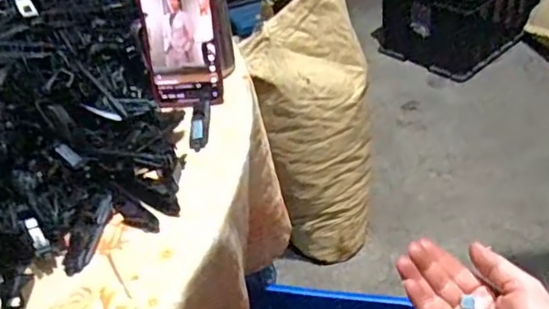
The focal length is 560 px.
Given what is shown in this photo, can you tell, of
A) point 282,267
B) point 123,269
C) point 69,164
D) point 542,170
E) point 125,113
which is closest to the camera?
point 123,269

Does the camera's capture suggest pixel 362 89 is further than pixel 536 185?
No

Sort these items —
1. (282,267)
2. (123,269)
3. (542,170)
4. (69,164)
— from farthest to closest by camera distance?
1. (542,170)
2. (282,267)
3. (69,164)
4. (123,269)

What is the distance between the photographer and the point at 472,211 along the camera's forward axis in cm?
156.2

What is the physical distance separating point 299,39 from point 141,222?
0.79 metres

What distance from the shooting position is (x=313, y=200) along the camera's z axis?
51.48 inches

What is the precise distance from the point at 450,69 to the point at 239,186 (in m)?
1.62

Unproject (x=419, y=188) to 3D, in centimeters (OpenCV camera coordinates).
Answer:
(43.7, 10.3, 166.7)

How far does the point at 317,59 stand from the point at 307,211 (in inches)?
14.35

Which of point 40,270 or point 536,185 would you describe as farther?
point 536,185

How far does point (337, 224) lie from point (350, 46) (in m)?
0.43

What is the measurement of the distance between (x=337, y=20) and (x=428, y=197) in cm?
68.1

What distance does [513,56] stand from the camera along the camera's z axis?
202.7cm

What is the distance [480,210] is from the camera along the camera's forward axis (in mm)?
1556

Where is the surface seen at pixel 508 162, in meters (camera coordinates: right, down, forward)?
(0.721, 0.025, 1.698)

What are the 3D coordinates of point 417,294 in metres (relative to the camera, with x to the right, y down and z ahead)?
(0.106, 0.104, 0.403)

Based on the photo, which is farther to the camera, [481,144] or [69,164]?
[481,144]

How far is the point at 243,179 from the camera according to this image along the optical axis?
0.55m

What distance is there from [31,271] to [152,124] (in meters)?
0.18

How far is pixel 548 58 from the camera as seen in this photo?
1.97 metres

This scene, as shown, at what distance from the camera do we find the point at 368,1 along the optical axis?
2.78m

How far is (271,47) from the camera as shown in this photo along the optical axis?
1131 mm

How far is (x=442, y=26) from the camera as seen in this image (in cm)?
197.3
